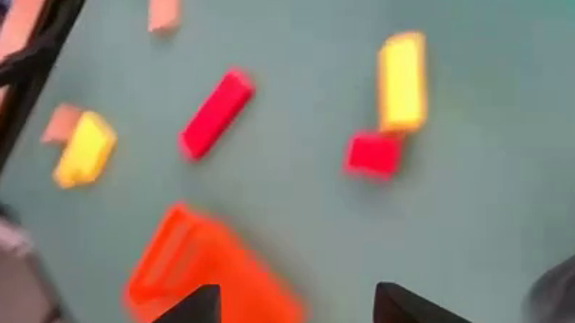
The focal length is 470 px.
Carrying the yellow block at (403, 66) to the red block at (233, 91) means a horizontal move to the left in the frame.
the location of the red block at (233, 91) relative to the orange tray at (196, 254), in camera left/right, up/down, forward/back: 3.8cm right, 15.1cm up and 2.7cm back
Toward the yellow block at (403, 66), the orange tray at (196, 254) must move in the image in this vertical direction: up.
